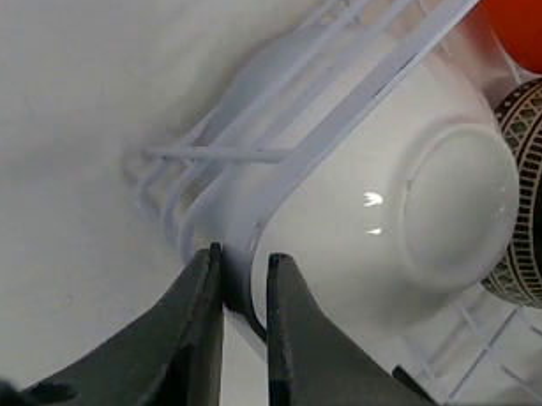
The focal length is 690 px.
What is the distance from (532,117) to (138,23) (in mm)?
171

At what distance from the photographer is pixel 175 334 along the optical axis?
0.10 m

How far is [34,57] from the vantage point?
0.22m

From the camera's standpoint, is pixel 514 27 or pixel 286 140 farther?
pixel 514 27

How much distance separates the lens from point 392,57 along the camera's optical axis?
0.17 meters

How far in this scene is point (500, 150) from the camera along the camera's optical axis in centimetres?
22.3

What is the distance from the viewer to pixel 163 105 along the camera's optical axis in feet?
0.81

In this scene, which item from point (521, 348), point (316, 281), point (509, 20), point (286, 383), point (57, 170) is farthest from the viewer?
point (521, 348)

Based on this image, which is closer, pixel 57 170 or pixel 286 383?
pixel 286 383

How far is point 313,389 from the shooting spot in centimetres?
7.7

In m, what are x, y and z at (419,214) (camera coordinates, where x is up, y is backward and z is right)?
(-0.003, -0.204, 0.044)

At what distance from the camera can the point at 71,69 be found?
227 millimetres

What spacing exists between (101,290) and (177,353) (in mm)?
165

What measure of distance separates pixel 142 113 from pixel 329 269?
90 millimetres

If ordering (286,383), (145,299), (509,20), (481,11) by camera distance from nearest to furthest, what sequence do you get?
(286,383) → (145,299) → (509,20) → (481,11)

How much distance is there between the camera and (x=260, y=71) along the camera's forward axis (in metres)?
0.23

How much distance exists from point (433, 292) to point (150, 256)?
0.10m

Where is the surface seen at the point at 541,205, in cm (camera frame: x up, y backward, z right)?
(-0.1, -28.4, 11.2)

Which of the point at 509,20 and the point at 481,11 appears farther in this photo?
the point at 481,11

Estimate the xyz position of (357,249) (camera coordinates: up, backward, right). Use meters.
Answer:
(-0.013, -0.201, 0.025)

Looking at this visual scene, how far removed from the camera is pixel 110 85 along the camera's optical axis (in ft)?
0.77

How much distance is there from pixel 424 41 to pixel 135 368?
112mm

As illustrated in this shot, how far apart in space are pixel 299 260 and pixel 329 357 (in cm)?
11.4
